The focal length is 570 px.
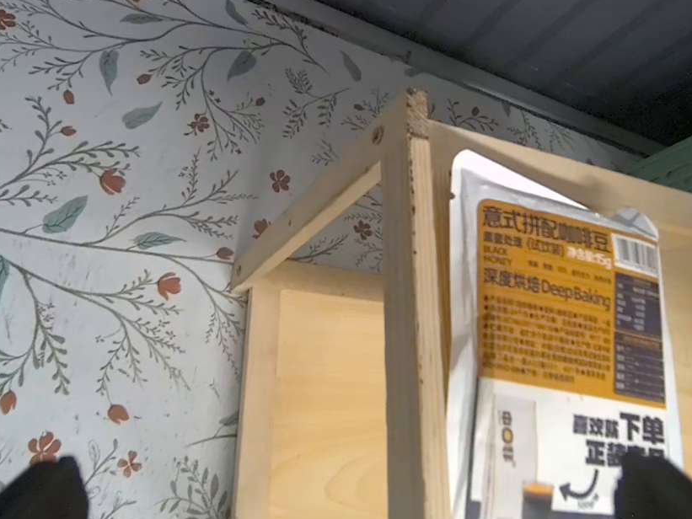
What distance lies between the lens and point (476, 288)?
0.186 metres

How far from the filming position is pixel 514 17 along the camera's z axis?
0.507 meters

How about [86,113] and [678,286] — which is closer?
[678,286]

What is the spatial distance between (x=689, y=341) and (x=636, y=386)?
6.4cm

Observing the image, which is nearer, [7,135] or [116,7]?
[7,135]

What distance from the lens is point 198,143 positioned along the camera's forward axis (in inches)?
15.71

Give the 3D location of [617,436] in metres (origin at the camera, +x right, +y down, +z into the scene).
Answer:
(0.087, 0.052, 0.194)

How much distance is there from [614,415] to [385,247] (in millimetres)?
89

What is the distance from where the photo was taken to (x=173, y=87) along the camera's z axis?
0.401m

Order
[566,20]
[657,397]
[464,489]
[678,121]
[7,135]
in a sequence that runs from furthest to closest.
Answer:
1. [678,121]
2. [566,20]
3. [7,135]
4. [657,397]
5. [464,489]

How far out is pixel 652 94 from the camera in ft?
1.956

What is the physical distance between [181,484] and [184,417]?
0.033 m

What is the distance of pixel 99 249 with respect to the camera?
356 mm

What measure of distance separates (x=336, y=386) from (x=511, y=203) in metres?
0.214

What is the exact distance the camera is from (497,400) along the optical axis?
0.178 metres

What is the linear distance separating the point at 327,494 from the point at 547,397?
0.210 meters

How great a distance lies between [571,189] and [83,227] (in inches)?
11.19

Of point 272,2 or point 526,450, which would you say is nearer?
point 526,450

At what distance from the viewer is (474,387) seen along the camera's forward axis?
180mm

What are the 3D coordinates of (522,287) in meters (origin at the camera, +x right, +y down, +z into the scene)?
(0.057, 0.007, 0.188)

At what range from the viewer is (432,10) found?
51.0 centimetres

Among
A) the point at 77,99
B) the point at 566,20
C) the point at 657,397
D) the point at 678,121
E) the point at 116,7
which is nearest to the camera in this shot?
the point at 657,397

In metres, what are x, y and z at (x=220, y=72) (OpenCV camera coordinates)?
(-0.096, -0.135, 0.419)
